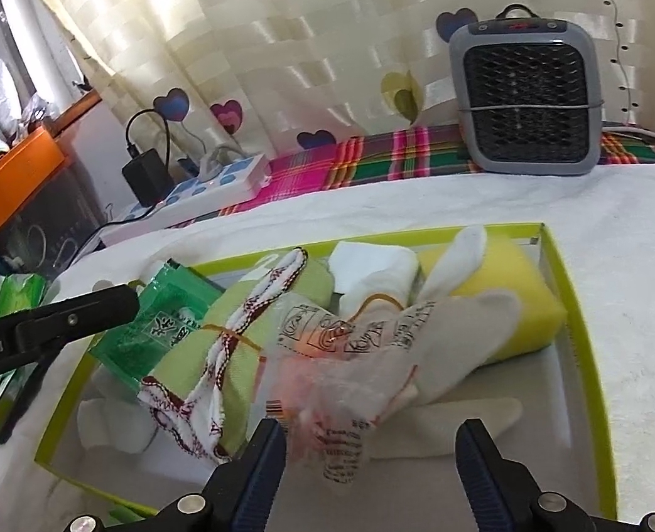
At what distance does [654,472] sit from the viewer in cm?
9.3

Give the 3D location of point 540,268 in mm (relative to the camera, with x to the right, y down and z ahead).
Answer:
(105, -2, 172)

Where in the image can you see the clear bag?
[345,374]

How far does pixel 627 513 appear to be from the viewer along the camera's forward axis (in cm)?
8.7

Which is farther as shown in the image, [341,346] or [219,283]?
[219,283]

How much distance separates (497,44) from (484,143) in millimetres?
87

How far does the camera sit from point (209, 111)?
0.47 m

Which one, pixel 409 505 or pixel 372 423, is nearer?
pixel 372 423

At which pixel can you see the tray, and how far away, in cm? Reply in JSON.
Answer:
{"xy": [569, 417], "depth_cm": 12.4}

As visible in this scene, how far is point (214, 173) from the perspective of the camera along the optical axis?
457mm

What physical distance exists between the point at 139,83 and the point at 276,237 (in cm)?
31.3

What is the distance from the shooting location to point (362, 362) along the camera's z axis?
112 millimetres

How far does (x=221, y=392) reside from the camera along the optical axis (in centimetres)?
14.5

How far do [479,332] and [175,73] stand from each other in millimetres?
477

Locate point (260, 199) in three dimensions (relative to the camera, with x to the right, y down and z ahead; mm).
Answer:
(-74, -74, 418)

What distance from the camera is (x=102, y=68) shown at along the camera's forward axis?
0.41 m

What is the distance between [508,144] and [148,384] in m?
0.30

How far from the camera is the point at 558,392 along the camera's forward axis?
13.5 centimetres

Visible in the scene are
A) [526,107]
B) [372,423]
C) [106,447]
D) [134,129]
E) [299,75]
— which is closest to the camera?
[372,423]
